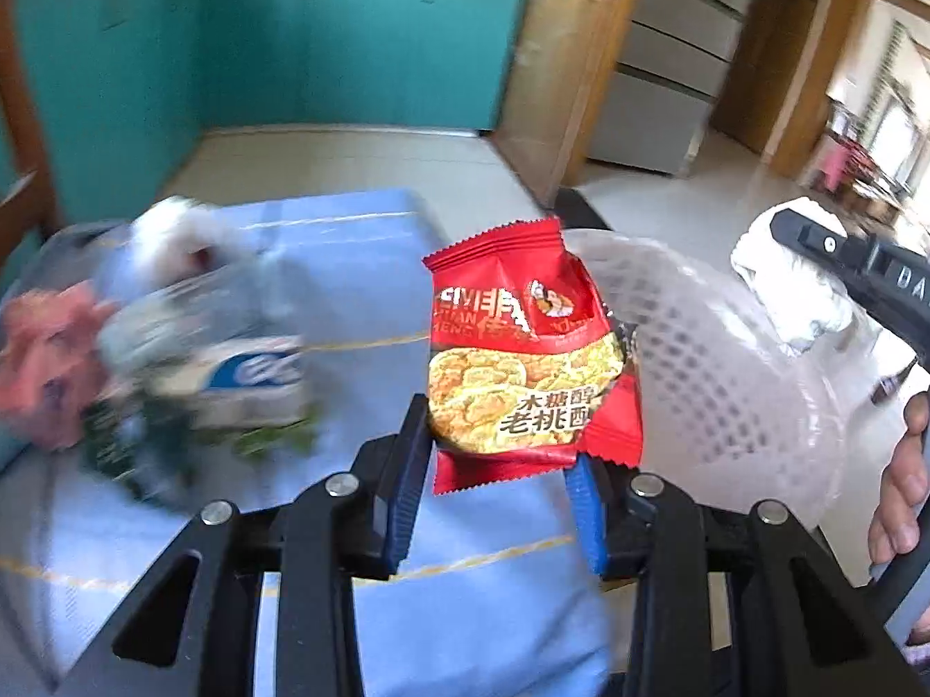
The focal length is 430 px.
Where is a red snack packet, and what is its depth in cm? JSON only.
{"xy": [530, 372], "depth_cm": 11.3}
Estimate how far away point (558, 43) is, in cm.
128.7
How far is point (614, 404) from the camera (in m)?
0.099
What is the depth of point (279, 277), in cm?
30.9
